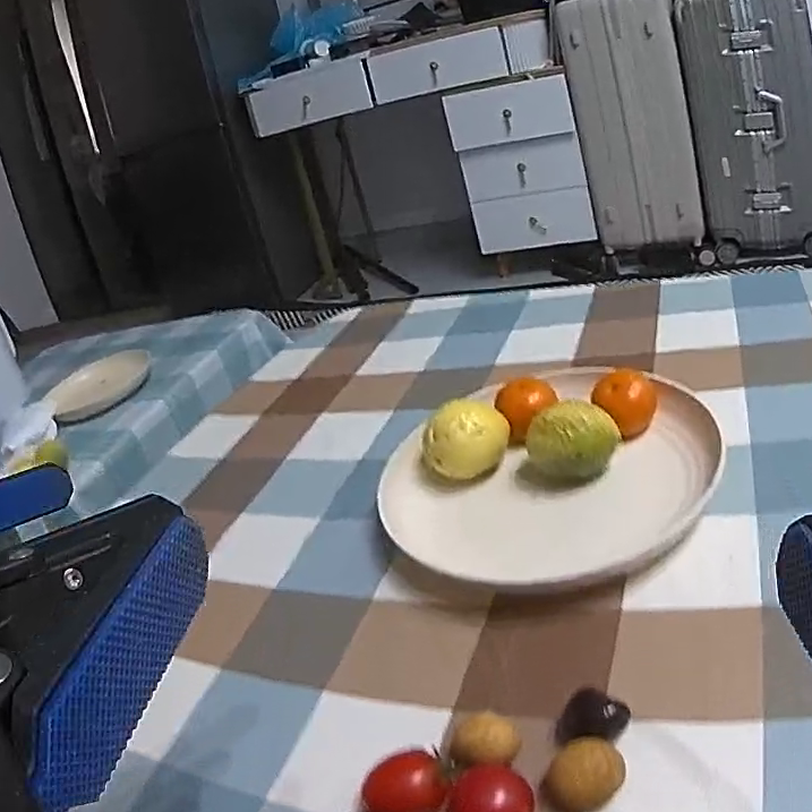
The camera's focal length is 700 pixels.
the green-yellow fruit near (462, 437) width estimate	5.0 centimetres
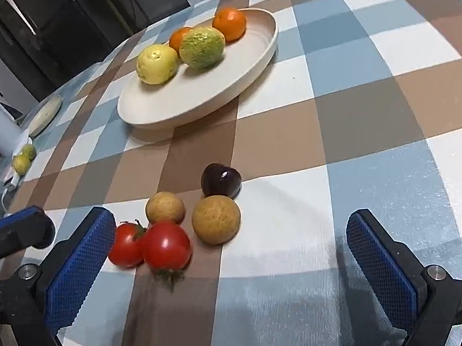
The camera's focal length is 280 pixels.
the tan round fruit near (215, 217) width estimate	2.7 centimetres
